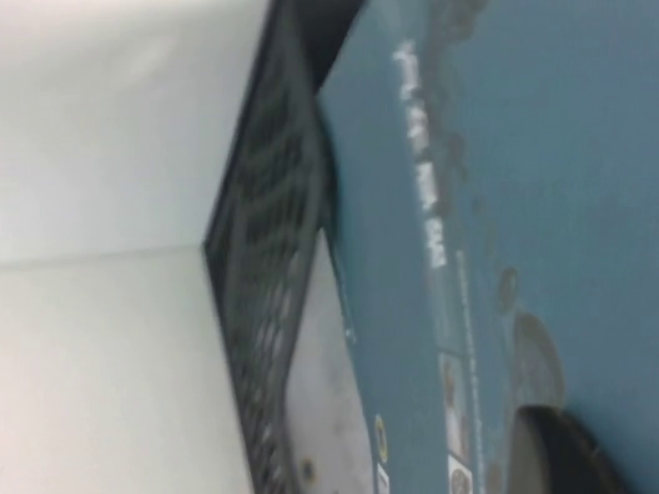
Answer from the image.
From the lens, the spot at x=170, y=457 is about 44.5 centimeters away.
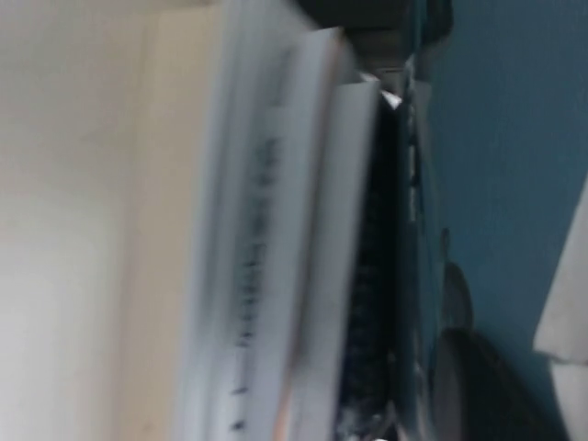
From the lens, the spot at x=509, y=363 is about 9.1 centimeters away.
